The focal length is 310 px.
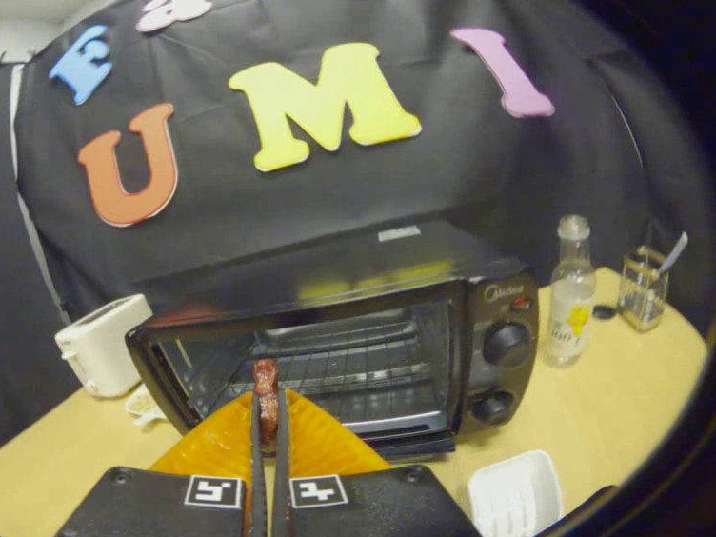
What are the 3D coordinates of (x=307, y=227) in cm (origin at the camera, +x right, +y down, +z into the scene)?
(-9.8, -9.2, 59.0)

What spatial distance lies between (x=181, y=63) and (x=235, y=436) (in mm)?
793

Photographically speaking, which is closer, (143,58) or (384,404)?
(384,404)

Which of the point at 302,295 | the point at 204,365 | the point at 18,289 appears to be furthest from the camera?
the point at 18,289

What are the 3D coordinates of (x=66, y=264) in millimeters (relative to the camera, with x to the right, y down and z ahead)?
(-805, -20, 568)

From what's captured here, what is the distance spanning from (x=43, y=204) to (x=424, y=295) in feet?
3.099

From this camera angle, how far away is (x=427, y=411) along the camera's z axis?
273 mm

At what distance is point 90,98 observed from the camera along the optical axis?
0.441 metres

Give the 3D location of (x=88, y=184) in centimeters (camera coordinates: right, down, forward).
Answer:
(-65.1, -25.7, 51.5)

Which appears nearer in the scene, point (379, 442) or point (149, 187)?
point (379, 442)

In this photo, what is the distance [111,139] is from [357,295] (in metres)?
0.732

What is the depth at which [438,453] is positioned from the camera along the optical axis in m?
0.240

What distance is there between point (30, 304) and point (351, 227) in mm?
859

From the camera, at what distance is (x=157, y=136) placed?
0.514 metres

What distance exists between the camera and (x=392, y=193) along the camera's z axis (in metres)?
0.586

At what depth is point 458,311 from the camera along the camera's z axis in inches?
8.40

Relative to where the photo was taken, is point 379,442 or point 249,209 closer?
point 379,442

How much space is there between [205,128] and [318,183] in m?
0.282

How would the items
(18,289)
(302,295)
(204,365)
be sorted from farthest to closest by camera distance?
(18,289), (204,365), (302,295)

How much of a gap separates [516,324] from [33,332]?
3.240ft

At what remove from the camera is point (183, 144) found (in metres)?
0.529

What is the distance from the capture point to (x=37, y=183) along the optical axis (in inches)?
17.87

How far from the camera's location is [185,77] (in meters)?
0.487
